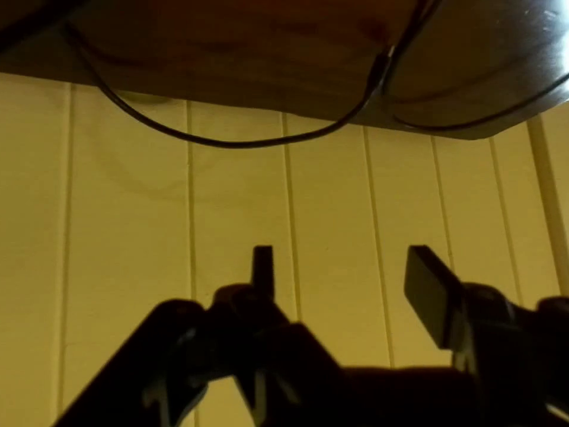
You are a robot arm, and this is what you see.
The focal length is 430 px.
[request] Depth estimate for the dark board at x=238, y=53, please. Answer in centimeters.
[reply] ~27.1cm
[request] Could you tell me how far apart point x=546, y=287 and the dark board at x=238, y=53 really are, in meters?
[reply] ~0.412m
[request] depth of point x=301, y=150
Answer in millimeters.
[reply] ~366mm
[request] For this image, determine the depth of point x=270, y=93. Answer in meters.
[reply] ~0.324m
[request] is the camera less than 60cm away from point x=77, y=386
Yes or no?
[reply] Yes
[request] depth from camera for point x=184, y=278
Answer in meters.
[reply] ~0.296m
